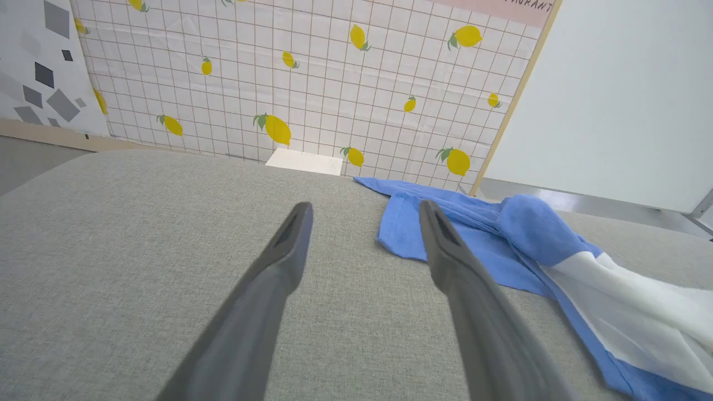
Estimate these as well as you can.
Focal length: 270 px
1. Where along the depth axis is the spot at (640, 108), counting from the camera? Tell me briefly.
Close to 94.3 cm.
2. How much farther from the viewer is the spot at (425, 111) than the spot at (389, 243)? Tell me briefly.
I'd say 54.3 cm.
3. At what distance from the camera does the spot at (375, 54) appear? Tell me briefly.
Depth: 73.0 cm.
4. In this picture, how far from the camera is the spot at (403, 379)? Tell me briefly.
Approximately 16.8 cm.
5. What's the camera depth reading for the spot at (315, 95)? Tell me briefly.
Estimated at 79.6 cm.
6. I'm wondering how far the spot at (425, 111) is from the spot at (375, 54). Tell me briefly.
~21.5 cm
7. Less than 10 cm from the camera: is that where the spot at (512, 241) is?
no
